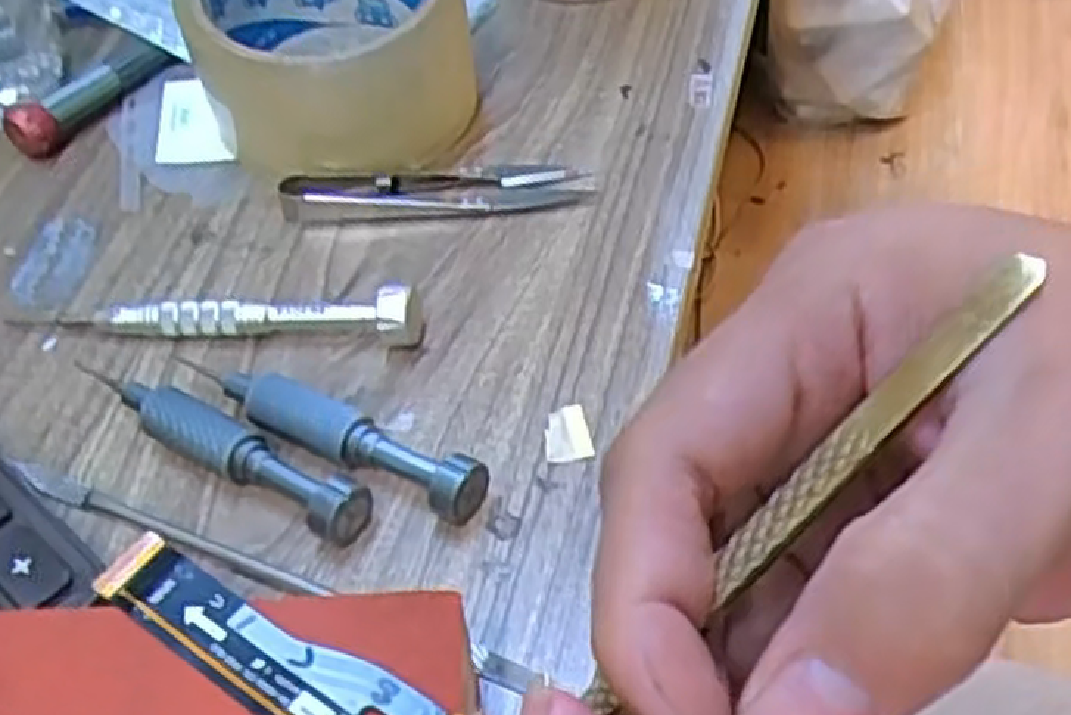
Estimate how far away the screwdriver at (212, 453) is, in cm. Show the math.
Edges: (80, 368), (368, 524)
Real size across the view: about 9.2 cm
Size in the image = sqrt((368 - 80)^2 + (524 - 368)^2) = 328 px
Focal length: about 1140 px
Depth = focal length * real size / size in the image = 1140 * 9.2 / 328 = 32.0 cm
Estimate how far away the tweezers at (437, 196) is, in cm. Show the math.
Edges: (281, 202), (597, 190)
Real size across the view: about 10.9 cm
Size in the image = sqrt((597 - 281)^2 + (202 - 190)^2) = 316 px
Depth = focal length * real size / size in the image = 1140 * 10.9 / 316 = 39.3 cm
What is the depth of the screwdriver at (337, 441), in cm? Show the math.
Edges: (217, 376), (481, 508)
Real size across the view: about 8.3 cm
Size in the image = sqrt((481 - 217)^2 + (508 - 376)^2) = 295 px
Depth = focal length * real size / size in the image = 1140 * 8.3 / 295 = 32.1 cm
